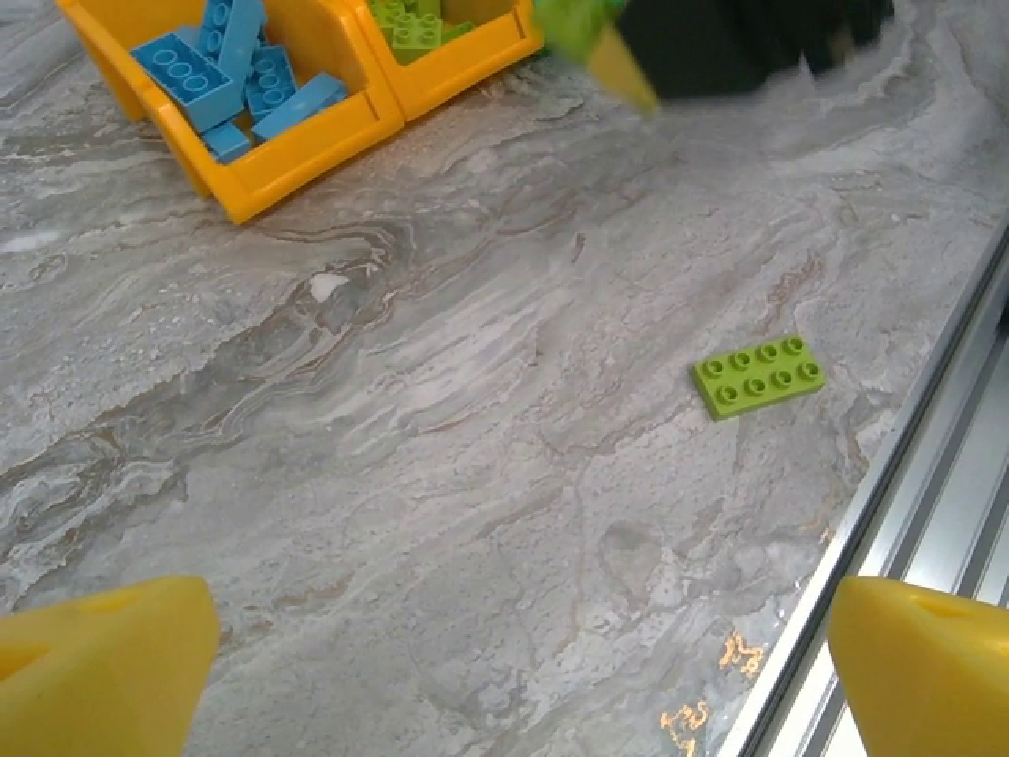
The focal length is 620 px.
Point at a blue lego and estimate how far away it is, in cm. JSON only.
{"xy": [323, 90], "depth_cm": 37.6}
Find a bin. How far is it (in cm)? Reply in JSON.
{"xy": [320, 35], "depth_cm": 36.9}
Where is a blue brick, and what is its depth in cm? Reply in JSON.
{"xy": [208, 95], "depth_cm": 34.0}
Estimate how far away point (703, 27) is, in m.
0.196
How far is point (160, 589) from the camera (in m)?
0.084
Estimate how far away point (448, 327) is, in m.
0.341
